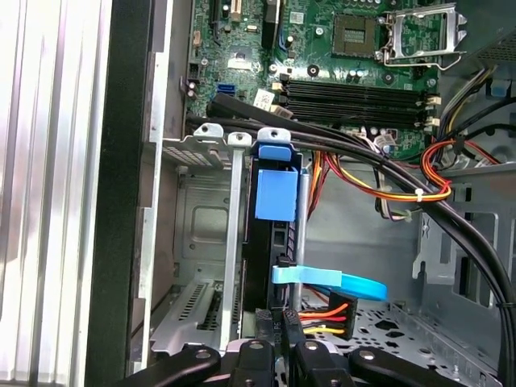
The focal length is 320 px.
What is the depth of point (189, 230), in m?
0.318
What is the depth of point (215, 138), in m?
0.167
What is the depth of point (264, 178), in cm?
16.7
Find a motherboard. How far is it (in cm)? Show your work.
Pixel: (301, 60)
Edges: (188, 76), (437, 79)
Size in pixels = sqrt((437 - 188)^2 + (79 - 76)^2) = 249 px
Physical size ≈ 24.4 cm
Distance = focal length * physical size / size in pixels = 320 * 24.4 / 249 = 31.4 cm
